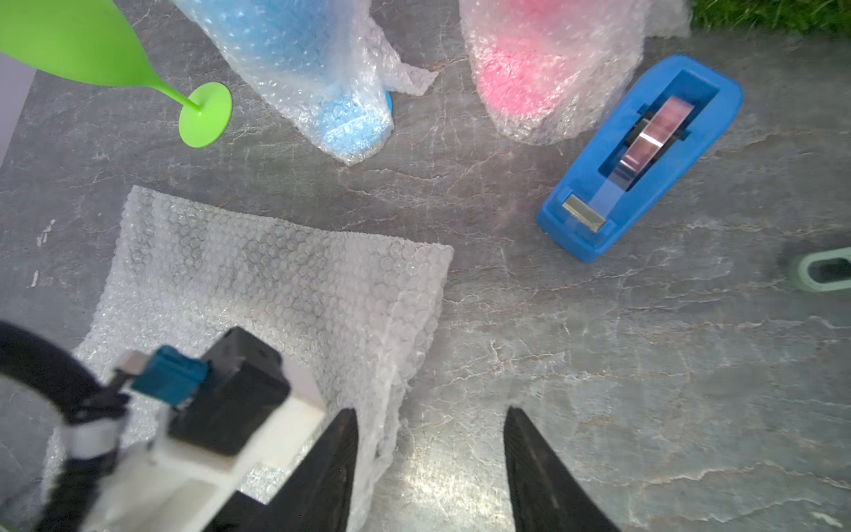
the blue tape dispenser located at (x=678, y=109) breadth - 0.053 m
